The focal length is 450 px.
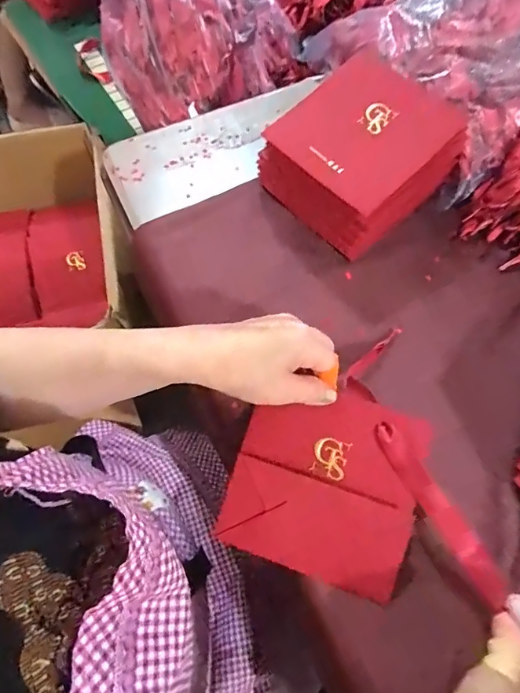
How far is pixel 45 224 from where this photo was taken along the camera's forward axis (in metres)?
0.80

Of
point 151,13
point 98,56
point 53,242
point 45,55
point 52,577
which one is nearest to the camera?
point 52,577

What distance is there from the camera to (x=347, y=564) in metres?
0.34

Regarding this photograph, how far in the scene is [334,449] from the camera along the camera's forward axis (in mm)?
357

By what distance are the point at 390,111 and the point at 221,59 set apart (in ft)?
1.17

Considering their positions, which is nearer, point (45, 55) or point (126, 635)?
point (126, 635)

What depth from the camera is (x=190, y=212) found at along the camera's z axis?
1.613ft

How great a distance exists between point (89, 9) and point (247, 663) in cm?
124.1

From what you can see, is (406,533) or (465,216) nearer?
(406,533)

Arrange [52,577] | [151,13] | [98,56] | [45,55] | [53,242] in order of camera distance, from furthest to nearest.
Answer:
[45,55], [98,56], [53,242], [151,13], [52,577]

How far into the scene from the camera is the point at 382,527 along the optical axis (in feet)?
1.11

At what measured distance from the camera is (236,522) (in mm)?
355

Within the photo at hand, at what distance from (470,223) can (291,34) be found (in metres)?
0.66

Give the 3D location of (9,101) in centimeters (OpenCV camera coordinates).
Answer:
(-94.1, -91.8, 168.4)

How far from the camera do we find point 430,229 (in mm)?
479

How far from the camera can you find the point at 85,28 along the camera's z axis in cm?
100.2

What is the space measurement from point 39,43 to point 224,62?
696 mm

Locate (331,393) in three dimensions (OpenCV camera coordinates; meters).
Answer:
(0.056, 0.037, 0.352)

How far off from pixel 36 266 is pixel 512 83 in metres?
0.70

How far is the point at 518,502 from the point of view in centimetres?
37.0

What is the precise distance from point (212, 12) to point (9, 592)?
2.357 ft

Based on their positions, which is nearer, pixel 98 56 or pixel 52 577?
pixel 52 577

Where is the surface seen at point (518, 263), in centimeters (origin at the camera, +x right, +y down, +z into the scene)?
(26.5, -8.5, 46.0)
